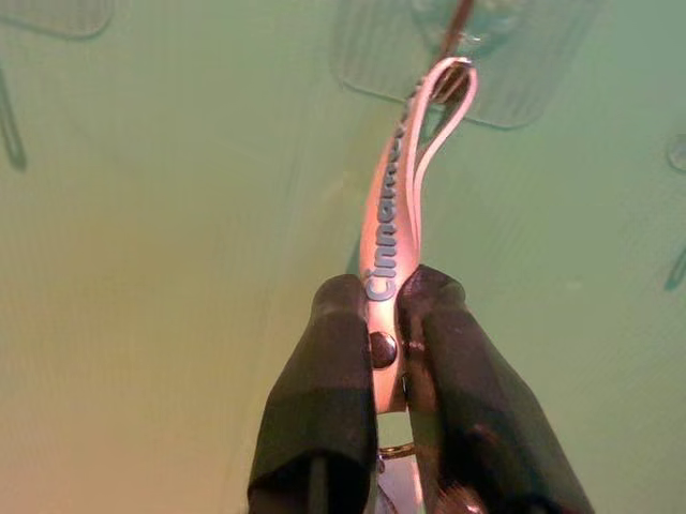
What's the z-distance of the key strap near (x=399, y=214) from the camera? about 10 centimetres
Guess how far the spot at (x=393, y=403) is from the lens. about 9 centimetres
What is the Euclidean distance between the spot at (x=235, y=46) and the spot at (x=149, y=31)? about 2 centimetres
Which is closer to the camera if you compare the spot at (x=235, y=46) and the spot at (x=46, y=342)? the spot at (x=235, y=46)
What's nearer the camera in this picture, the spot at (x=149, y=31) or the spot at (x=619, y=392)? the spot at (x=149, y=31)
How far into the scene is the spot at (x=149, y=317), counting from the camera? about 15 centimetres
